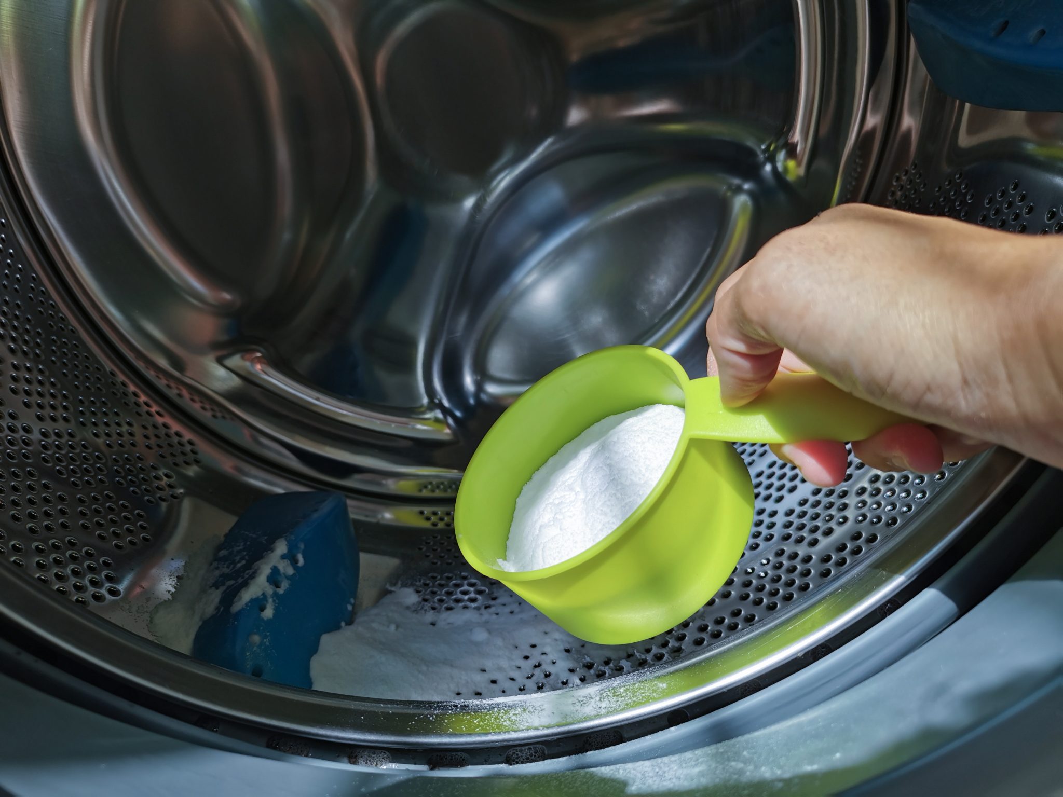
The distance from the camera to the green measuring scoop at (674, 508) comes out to 32.0cm.
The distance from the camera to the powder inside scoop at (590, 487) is 35.5cm.
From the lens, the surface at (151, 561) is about 37.4cm away.
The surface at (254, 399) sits 44.6cm from the camera.
